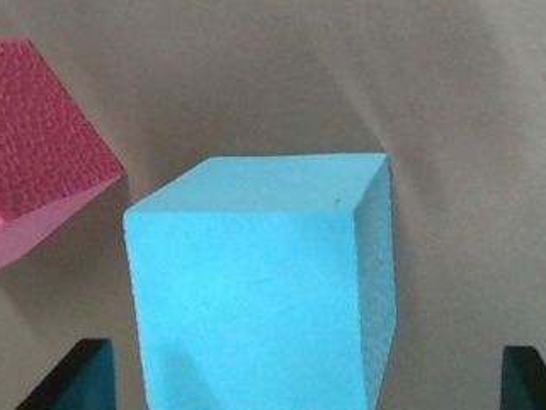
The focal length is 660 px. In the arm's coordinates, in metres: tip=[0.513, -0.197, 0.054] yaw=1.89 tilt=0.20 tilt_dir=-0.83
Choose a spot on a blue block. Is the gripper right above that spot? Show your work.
Blue block: pixel (264, 254)
Spot straight below the gripper: (311, 374)
Gap right in the picture ≈ -0.011 m
Gap up in the picture ≈ 0.032 m
Picture right, in the arm's axes = (cos(yaw), sin(yaw)) = (cos(1.89), sin(1.89)) = (-0.314, 0.949)
Picture up, in the arm's axes = (-sin(yaw), cos(yaw)) = (-0.949, -0.314)
Move = gap right · picture right + gap up · picture up = -0.011 · (-0.314, 0.949) + 0.032 · (-0.949, -0.314) = (-0.027, -0.020) m
New position = tip + move = (0.513, -0.197) + (-0.027, -0.020) = (0.486, -0.217) m
Length of the move = √((-0.027)² + (-0.020)²) = 0.034 m
Lined up (within 0.02 m)? 0.034 ≥ 0.02, so no
